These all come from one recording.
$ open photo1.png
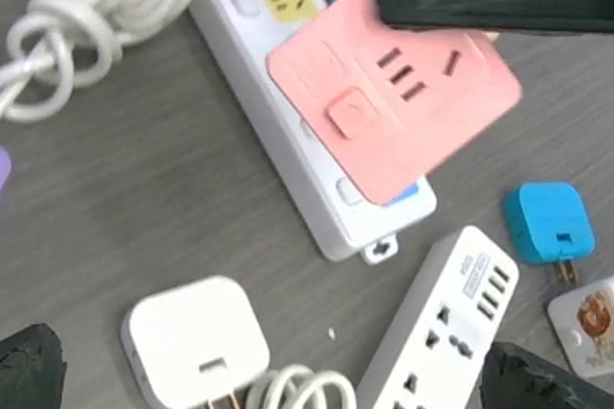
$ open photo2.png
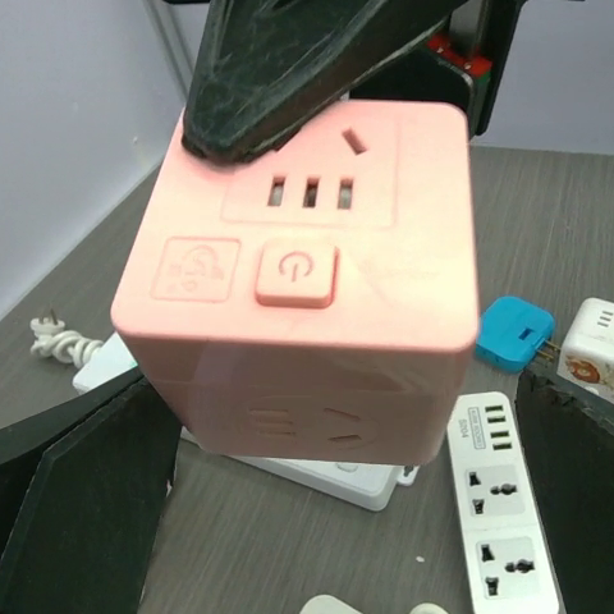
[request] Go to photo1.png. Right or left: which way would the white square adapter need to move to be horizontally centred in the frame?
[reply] right
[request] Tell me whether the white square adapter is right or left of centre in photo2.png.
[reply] right
